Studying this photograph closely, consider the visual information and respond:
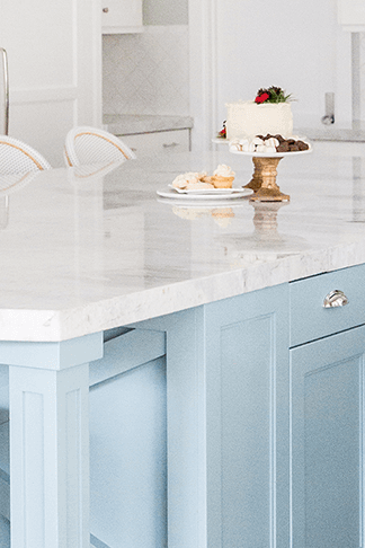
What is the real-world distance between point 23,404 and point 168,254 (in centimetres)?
64

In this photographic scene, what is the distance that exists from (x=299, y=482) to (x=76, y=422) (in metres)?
0.72

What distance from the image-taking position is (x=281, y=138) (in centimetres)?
421

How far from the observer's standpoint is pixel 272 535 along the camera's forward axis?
123 inches

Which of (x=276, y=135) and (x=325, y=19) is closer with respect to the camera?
(x=276, y=135)

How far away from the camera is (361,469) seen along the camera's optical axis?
347cm

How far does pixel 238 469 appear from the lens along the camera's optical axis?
300cm

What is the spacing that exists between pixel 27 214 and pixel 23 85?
3016 mm

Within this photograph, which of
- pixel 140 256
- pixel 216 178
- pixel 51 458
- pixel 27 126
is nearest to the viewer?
pixel 51 458

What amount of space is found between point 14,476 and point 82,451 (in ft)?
0.42

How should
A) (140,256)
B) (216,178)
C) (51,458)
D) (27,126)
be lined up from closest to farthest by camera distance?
(51,458) < (140,256) < (216,178) < (27,126)

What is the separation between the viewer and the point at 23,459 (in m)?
2.66

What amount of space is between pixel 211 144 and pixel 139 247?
4.52m

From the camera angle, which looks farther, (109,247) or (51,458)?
(109,247)

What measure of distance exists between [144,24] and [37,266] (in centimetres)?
511

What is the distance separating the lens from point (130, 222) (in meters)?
3.70

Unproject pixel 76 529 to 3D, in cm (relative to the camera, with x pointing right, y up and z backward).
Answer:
(-18, -44, -270)

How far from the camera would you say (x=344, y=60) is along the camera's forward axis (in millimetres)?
7308

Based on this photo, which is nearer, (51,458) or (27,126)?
(51,458)

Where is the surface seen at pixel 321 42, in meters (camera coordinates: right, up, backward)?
(0.69, 1.15, -7.55)

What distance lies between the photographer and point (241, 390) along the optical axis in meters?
3.01

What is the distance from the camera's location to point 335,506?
11.0 ft

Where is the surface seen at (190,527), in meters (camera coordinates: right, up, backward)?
(0.02, -0.47, -2.92)
